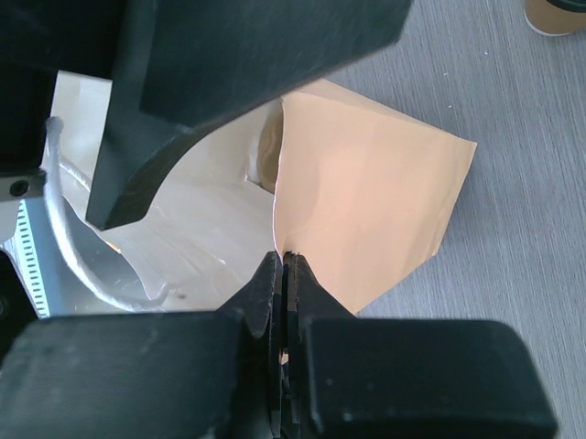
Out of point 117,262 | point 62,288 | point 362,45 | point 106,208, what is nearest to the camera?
point 362,45

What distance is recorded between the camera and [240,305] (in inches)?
3.50

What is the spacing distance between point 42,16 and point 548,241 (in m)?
0.43

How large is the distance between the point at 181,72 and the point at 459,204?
35.5cm

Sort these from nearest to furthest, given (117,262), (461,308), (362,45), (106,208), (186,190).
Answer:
(362,45) → (106,208) → (186,190) → (461,308) → (117,262)

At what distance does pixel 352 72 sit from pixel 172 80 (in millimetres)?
349

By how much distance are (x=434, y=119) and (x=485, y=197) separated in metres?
0.10

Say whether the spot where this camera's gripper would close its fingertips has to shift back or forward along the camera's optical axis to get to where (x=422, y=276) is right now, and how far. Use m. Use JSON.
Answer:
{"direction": "forward", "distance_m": 0.256}

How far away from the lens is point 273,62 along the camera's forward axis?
0.291 feet

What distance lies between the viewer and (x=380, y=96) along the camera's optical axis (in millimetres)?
402

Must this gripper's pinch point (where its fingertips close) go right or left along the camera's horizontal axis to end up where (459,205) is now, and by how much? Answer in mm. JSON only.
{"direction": "right", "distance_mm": 181}

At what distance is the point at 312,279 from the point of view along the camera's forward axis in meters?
0.11

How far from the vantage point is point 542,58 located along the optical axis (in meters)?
0.35

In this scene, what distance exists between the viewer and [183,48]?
0.10m

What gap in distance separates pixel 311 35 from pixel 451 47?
1.176ft

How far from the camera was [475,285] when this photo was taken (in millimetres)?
388

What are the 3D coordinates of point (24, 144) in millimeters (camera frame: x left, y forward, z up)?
(87, 114, 24)

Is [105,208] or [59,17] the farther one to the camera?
[105,208]

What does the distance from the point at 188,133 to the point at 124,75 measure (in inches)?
1.13

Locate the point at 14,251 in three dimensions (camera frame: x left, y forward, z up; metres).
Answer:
(0.503, 0.636, -0.057)

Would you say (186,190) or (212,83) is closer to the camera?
(212,83)

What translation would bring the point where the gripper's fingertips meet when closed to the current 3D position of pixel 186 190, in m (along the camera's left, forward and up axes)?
(0.099, 0.189, 0.045)

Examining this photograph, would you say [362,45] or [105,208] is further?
[105,208]

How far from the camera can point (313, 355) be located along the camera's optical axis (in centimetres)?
3.3

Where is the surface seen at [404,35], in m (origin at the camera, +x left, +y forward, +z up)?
(-0.120, 0.387, 0.201)

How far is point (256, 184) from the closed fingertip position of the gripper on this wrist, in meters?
0.23

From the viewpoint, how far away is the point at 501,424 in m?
0.03
